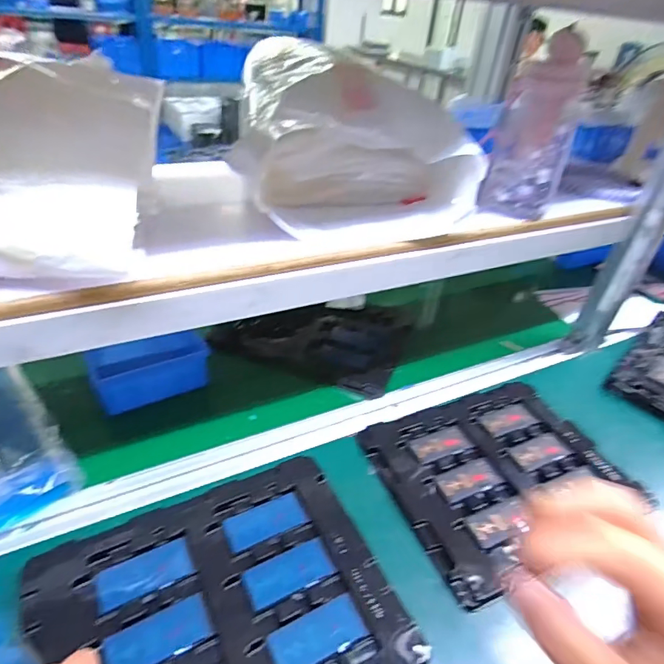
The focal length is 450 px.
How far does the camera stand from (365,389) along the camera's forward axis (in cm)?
61.9

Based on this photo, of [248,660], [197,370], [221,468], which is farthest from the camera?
[197,370]

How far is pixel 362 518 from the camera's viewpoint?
481 millimetres

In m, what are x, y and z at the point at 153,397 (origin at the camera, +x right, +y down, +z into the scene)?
(-0.218, 0.080, 0.554)

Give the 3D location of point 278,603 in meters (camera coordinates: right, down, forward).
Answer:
(-0.045, 0.229, 0.384)

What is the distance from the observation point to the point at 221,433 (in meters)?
0.554

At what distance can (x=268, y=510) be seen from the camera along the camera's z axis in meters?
0.450

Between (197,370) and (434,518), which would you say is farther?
(197,370)

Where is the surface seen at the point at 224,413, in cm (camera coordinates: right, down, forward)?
(-13.6, 10.3, 57.4)

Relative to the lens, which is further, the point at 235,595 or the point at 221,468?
the point at 221,468

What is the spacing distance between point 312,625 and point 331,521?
94 mm

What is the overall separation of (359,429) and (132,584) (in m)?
0.283

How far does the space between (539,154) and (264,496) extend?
0.473 metres

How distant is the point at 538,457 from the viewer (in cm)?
54.0

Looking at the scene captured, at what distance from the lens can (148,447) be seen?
0.519 meters

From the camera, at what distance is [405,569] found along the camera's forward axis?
433 mm

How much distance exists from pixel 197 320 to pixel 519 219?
39.5cm

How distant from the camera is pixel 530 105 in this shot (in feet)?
1.668

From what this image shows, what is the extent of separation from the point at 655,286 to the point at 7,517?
111.5 centimetres

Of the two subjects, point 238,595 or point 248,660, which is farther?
point 238,595

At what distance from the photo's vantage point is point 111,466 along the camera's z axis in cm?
48.6

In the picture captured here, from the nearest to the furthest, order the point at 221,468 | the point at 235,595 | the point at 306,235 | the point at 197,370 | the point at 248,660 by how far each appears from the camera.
the point at 248,660 < the point at 235,595 < the point at 306,235 < the point at 221,468 < the point at 197,370

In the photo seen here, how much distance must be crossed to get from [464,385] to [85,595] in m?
0.488
